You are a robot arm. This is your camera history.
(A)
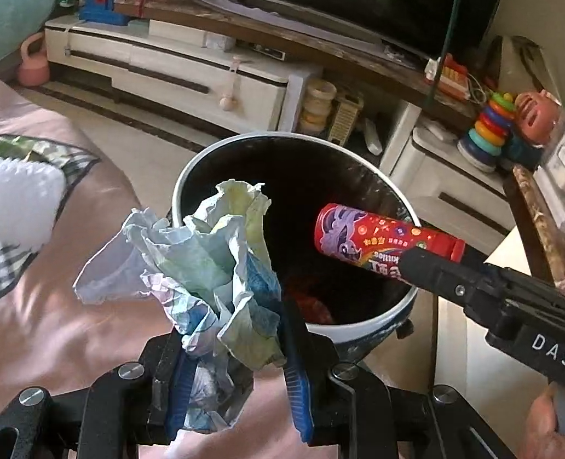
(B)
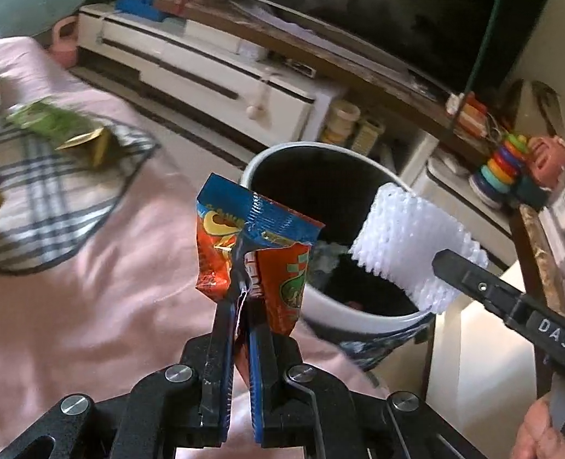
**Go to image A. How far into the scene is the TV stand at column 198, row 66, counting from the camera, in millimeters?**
971

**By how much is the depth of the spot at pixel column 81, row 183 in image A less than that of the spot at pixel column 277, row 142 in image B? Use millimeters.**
869

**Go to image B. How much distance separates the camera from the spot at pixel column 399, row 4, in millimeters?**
873

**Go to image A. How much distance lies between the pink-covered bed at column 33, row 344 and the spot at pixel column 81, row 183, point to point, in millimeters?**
133

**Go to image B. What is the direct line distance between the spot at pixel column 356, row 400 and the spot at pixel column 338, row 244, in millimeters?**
335

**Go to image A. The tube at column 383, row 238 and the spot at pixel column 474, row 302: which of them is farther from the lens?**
tube at column 383, row 238

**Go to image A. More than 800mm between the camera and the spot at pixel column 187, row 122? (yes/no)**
yes

